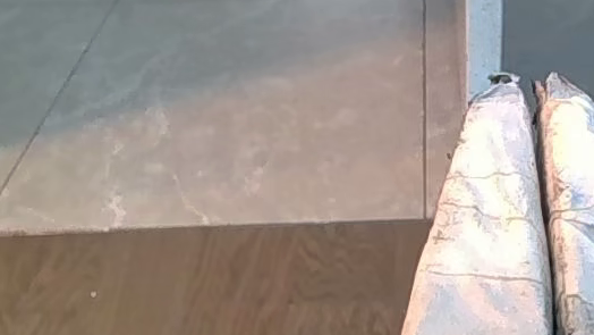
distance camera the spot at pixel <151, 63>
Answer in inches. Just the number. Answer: 54.1
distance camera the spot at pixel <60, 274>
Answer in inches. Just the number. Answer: 40.8
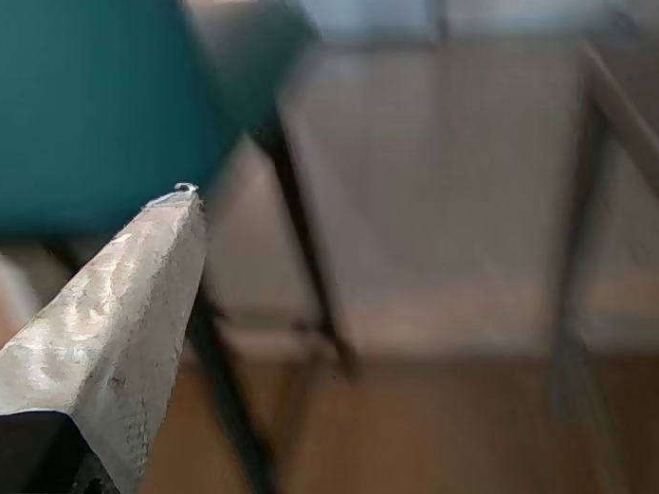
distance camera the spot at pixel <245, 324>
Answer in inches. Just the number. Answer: 47.0
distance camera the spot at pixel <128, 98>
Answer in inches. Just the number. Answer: 14.4
